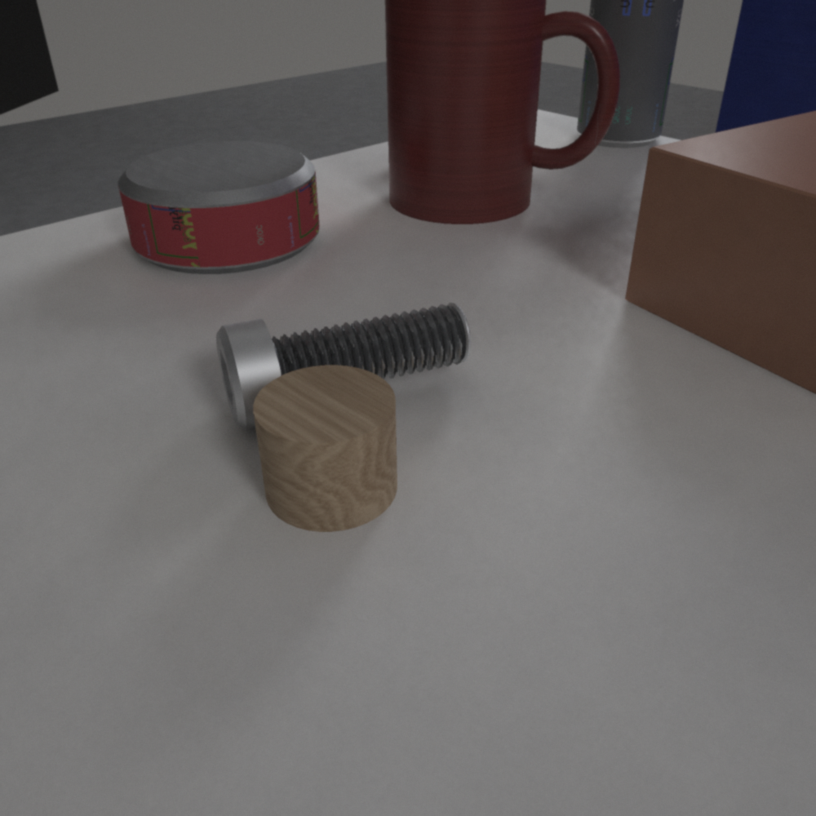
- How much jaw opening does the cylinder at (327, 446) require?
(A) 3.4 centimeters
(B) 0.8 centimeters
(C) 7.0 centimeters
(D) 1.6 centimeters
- (A) 3.4 centimeters
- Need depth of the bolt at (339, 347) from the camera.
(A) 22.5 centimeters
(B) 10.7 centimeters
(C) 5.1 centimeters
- (A) 22.5 centimeters
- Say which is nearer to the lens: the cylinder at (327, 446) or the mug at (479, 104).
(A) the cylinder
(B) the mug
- (A) the cylinder
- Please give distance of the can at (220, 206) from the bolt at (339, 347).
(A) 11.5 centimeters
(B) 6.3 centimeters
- (A) 11.5 centimeters
